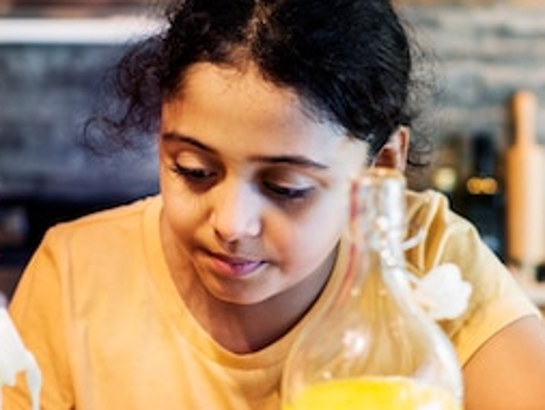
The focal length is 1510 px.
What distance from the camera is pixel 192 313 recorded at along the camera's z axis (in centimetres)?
165

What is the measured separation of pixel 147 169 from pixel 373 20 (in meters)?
1.52

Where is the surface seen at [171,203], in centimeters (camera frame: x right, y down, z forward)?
(-10, 0, 149)

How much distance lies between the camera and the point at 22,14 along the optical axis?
2.81 m

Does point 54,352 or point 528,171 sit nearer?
point 54,352

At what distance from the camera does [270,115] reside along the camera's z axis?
4.76ft

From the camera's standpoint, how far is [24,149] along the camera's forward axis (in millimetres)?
3116

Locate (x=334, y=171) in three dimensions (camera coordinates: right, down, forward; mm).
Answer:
(61, -32, 1470)

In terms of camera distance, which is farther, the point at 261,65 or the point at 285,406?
the point at 261,65

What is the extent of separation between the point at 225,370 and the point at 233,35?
0.36m

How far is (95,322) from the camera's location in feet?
5.48

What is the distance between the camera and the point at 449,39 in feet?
10.0

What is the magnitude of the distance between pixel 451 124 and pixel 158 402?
1574mm

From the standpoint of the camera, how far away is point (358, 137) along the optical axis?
152 centimetres

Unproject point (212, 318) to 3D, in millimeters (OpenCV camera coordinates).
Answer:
(-66, 123, 1643)

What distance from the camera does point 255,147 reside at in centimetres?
143

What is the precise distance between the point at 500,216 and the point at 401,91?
1.45 m

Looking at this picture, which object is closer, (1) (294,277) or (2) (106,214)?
(1) (294,277)

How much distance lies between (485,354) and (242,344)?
28 centimetres

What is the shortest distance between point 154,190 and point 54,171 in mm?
210

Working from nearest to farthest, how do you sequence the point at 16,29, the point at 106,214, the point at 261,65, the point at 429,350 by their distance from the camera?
1. the point at 429,350
2. the point at 261,65
3. the point at 106,214
4. the point at 16,29

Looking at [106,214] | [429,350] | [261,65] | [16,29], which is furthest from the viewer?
[16,29]

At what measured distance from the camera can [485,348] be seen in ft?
4.90
